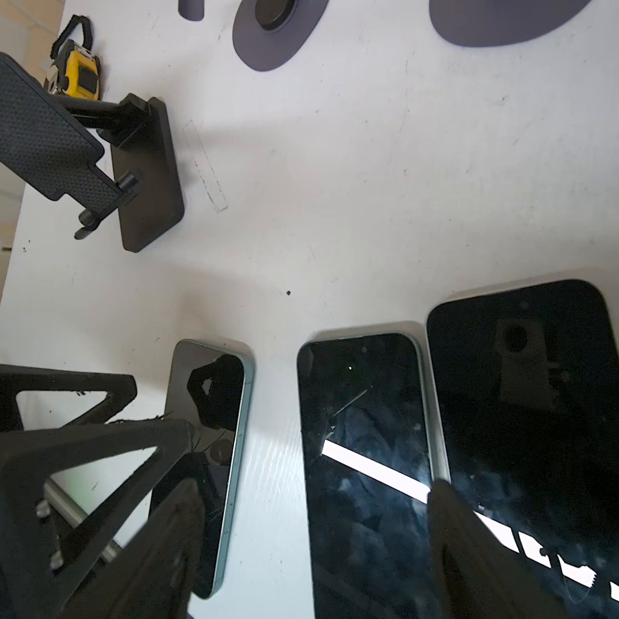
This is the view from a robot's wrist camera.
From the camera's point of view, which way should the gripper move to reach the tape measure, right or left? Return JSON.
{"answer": "left"}
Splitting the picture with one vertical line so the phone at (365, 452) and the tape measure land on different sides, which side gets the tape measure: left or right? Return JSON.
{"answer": "left"}
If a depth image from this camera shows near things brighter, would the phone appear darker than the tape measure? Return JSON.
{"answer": "no"}
